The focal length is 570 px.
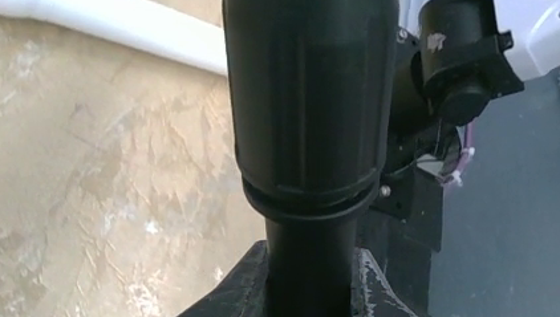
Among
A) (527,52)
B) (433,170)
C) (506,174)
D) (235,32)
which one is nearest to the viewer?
(235,32)

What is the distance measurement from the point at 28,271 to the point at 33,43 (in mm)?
141

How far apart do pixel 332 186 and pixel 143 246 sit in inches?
11.41

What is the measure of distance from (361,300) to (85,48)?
0.333 m

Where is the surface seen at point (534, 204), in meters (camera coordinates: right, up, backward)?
(0.282, -0.052, -0.604)

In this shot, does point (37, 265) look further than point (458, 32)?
No

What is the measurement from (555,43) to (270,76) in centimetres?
33.9

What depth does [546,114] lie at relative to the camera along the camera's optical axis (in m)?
0.682

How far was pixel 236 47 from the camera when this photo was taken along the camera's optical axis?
8.5 cm

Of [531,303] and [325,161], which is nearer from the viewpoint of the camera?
[325,161]

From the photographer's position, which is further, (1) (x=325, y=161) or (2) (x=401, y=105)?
(2) (x=401, y=105)

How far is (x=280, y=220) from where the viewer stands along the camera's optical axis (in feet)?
0.331

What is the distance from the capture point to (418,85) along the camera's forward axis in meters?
0.449

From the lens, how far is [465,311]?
49.2 cm

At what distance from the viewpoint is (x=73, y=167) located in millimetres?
359

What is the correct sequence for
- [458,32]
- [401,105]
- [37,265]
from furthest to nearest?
[401,105] → [458,32] → [37,265]

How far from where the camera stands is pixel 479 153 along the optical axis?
578 millimetres

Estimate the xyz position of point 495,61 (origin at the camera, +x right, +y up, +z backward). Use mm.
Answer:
(149, 67, -380)

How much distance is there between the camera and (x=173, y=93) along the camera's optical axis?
1.355ft

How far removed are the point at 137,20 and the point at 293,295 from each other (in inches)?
12.19

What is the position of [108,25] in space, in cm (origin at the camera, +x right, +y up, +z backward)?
(-10.6, 8.3, -37.3)

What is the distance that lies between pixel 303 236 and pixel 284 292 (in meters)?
0.014

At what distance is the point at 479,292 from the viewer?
0.510 meters
